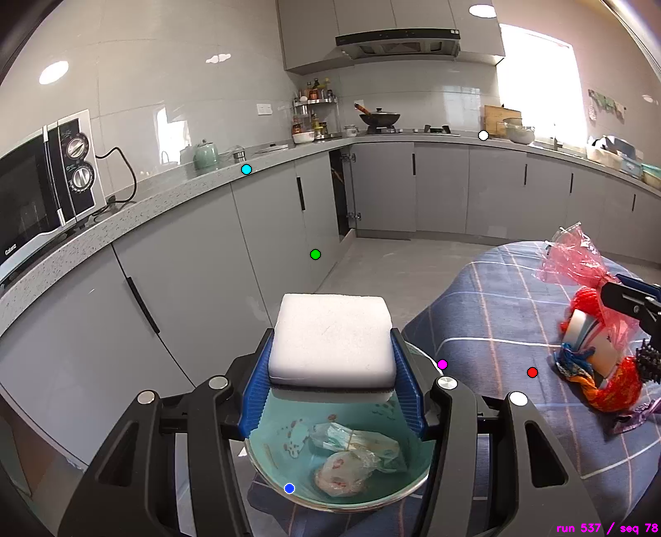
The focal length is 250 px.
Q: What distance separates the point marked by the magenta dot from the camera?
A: 25.3 centimetres
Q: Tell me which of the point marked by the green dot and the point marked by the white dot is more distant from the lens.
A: the point marked by the white dot
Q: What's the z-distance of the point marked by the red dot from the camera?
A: 19.7 centimetres
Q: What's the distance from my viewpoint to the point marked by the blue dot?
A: 17.3 centimetres
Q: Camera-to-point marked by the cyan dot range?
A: 68.7 centimetres
